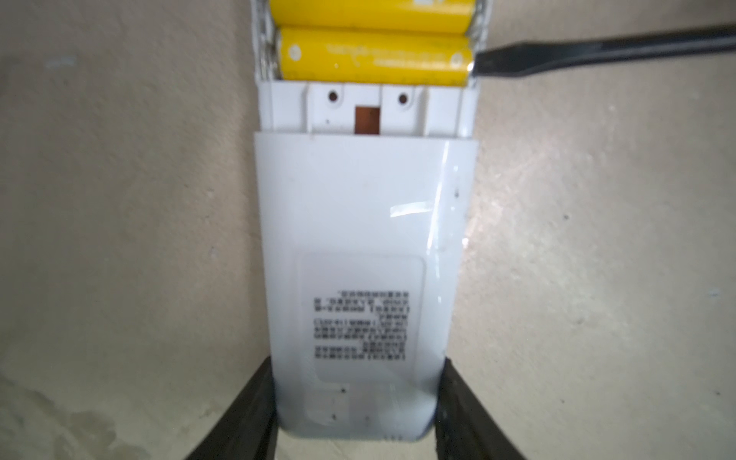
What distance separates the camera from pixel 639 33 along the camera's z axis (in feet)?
0.21

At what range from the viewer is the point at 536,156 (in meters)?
0.07

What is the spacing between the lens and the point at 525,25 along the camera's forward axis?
0.06 meters

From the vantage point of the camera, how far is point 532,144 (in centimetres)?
7.1

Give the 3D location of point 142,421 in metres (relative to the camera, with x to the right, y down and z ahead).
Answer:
(-0.085, 0.076, 0.104)

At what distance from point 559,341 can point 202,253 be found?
0.12 meters

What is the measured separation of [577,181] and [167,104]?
0.380ft

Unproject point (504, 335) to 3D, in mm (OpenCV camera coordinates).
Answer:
(53, 37, 89)

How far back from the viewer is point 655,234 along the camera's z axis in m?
0.08

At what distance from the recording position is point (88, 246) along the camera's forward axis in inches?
3.21

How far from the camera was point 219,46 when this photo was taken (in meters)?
0.07

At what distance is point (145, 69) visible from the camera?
6.7 cm

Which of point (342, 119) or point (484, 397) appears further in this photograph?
point (484, 397)

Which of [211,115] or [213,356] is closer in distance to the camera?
[211,115]

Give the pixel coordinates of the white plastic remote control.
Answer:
(358, 222)

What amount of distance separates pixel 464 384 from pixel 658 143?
0.08 meters

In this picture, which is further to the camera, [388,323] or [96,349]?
[96,349]

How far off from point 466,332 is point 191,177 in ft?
0.33
